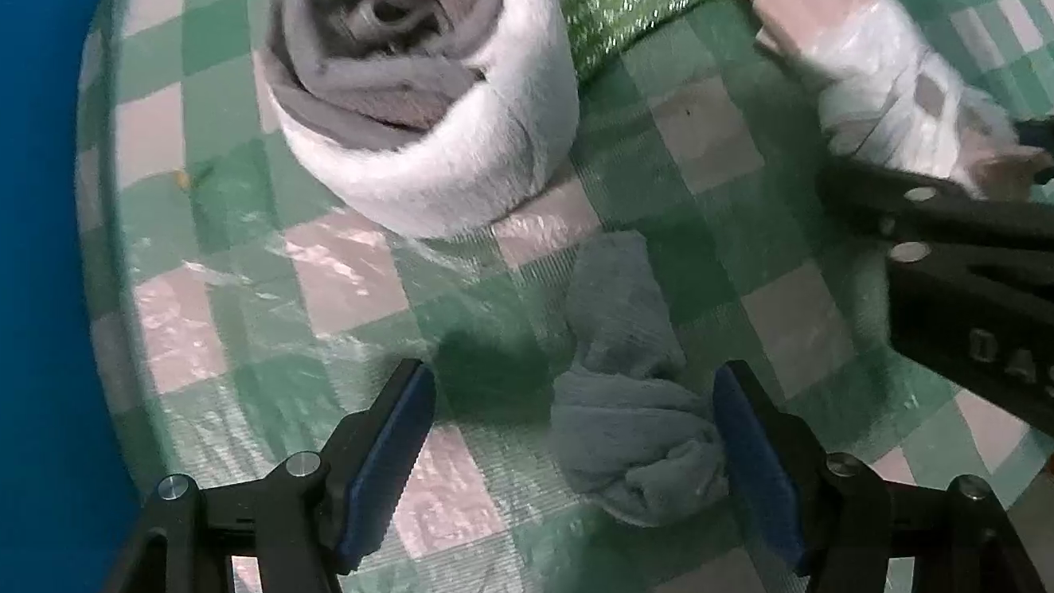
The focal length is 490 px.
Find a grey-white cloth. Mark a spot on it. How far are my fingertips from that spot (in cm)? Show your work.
Where the fingertips would meet: at (570, 364), depth ~ 13.1 cm
Grey-white cloth: at (638, 446), depth ~ 9.8 cm
Forward = object depth - fingertip depth = 9.8 - 13.1 = -3.3 cm
Right of the fingertips ~ 1.5 cm
Down from the fingertips ~ 1.0 cm
Straight-line distance = sqrt(forward**2 + right**2 + down**2) = sqrt((-3.3)**2 + 1.5**2 + 1.0**2) = 3.8 cm
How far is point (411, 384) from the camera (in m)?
0.102
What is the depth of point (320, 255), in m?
0.129
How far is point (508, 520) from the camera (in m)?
0.120
